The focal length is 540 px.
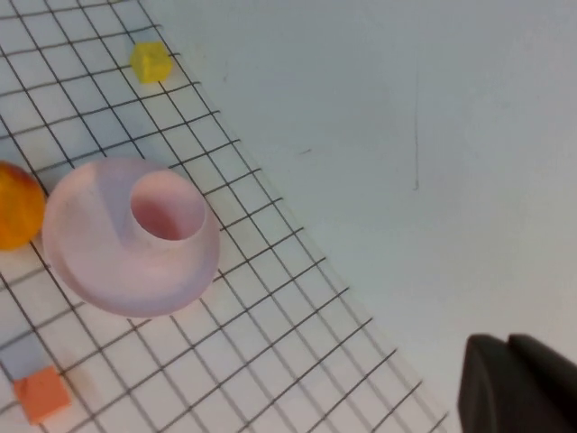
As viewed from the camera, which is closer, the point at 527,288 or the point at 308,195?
the point at 527,288

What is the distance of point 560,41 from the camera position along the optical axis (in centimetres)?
38.6

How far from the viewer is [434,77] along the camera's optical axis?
47.2 centimetres

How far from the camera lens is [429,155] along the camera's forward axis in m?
0.508

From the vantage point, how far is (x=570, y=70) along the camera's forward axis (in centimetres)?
38.9

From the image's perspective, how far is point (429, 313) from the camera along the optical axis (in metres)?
0.593

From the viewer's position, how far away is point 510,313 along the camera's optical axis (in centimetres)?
51.4

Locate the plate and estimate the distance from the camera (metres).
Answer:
[91,262], 0.567 metres

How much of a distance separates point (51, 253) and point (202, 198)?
164 mm

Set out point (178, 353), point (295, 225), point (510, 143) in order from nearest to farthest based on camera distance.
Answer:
point (510, 143) < point (178, 353) < point (295, 225)

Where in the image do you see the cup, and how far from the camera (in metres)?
(169, 210), 0.614 metres

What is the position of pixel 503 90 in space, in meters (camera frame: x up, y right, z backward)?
(0.104, 0.174, -0.431)

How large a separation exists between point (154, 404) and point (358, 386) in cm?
23.4

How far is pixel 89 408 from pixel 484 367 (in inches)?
18.97

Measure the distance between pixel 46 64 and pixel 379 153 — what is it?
0.395 m

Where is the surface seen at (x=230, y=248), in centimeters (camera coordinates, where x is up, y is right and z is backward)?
(-3.0, -6.0, -63.7)

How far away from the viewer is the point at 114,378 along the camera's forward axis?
0.525 metres

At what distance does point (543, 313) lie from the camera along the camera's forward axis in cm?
48.8

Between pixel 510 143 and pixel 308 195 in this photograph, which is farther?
pixel 308 195
